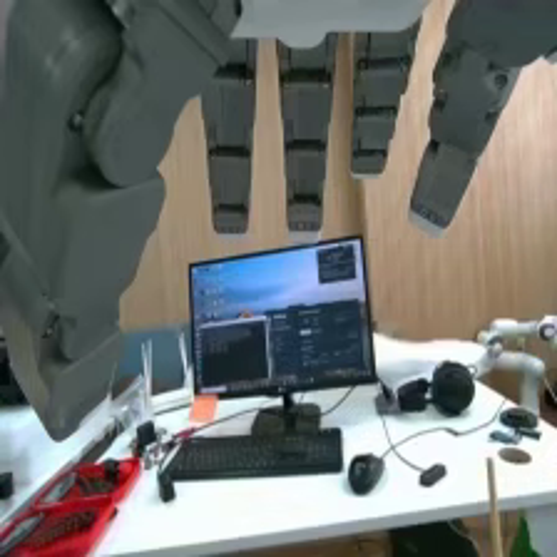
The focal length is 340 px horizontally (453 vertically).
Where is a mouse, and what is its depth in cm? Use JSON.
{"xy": [366, 471], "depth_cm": 69.4}
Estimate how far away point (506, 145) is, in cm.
246.4
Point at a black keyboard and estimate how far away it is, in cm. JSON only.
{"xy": [322, 451], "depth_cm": 82.2}
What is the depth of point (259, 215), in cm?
265.8
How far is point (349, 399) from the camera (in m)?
1.12
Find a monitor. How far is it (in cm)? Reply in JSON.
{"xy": [292, 319], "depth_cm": 100.6}
